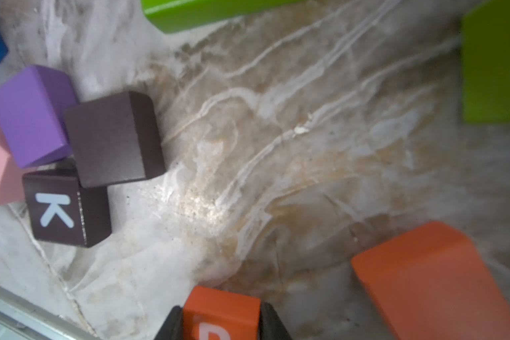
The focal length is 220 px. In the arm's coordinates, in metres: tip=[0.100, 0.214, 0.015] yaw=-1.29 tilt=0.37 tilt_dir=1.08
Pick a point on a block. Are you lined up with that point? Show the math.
Block: pixel (112, 129)
Going straight down, the gripper lands at: (224, 317)
Offset right in the image ≈ -0.037 m
Offset up in the image ≈ 0.072 m
Image right, in the arm's axes = (cos(yaw), sin(yaw)) = (cos(-1.29), sin(-1.29)) = (0.277, -0.961)
Image up, in the arm's axes = (-sin(yaw), cos(yaw)) = (0.961, 0.277)
Move = offset right * image right + offset up * image up = -0.037 * (0.277, -0.961) + 0.072 * (0.961, 0.277) = (0.059, 0.056) m
New position = tip + move = (0.100, 0.214) + (0.059, 0.056) = (0.159, 0.270) m
Length of the move = sqrt(0.059^2 + 0.056^2) = 0.081 m
Lined up (within 0.02 m)? 0.081 >= 0.02, so no
